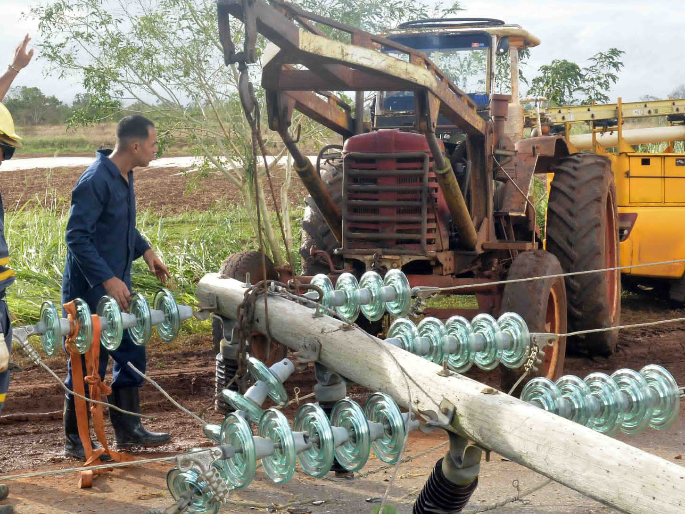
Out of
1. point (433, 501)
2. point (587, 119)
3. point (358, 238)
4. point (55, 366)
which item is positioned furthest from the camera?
point (587, 119)

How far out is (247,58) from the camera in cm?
558

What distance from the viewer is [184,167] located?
42.7 feet

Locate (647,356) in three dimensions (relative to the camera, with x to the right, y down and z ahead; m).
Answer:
(2.77, 0.91, 9.26)

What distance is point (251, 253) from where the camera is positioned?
7783 millimetres

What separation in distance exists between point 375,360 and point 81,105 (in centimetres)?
807

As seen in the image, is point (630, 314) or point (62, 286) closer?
point (62, 286)

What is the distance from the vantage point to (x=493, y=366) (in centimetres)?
486

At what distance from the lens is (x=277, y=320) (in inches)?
204

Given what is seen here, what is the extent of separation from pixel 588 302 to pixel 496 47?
8.30 feet

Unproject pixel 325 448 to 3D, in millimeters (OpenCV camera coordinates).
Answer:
(-62, 711, 3842)

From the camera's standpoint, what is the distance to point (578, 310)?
8452 mm

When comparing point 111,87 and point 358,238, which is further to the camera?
point 111,87

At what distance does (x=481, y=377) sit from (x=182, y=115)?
16.9ft

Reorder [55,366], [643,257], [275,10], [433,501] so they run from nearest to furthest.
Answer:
[433,501] < [275,10] < [55,366] < [643,257]

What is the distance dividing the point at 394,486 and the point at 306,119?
6.32 m

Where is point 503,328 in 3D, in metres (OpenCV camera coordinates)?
(0.76, 0.34, 4.81)

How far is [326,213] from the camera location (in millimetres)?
7849

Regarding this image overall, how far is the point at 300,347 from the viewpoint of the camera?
5000 millimetres

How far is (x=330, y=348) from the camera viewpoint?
4.80 meters

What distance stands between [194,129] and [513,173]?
4613mm

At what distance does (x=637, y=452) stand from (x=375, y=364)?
4.62ft

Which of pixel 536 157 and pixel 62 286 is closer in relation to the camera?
pixel 62 286
